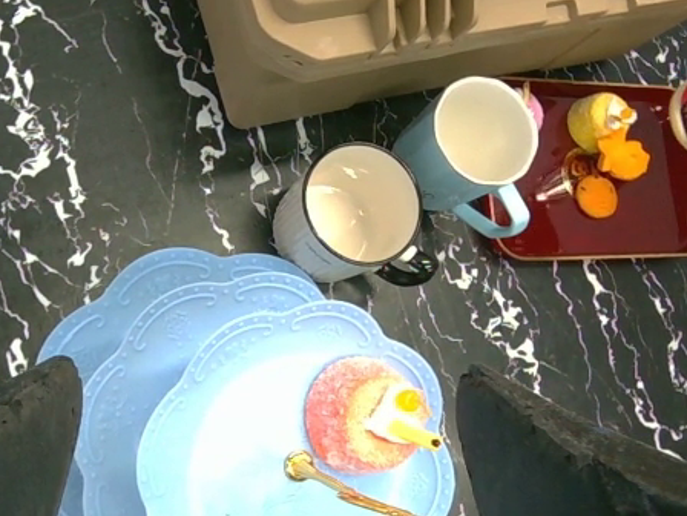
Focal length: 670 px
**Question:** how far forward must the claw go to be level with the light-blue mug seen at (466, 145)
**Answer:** That'd be 0.300 meters.

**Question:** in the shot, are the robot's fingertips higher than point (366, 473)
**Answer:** Yes.

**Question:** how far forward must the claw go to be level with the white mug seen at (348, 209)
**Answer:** That'd be 0.254 meters.

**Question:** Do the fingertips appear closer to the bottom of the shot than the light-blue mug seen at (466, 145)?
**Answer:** Yes.

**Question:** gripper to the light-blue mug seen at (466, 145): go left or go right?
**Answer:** Right, no doubt.

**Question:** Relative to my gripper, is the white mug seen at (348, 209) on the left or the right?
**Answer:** Should be right.

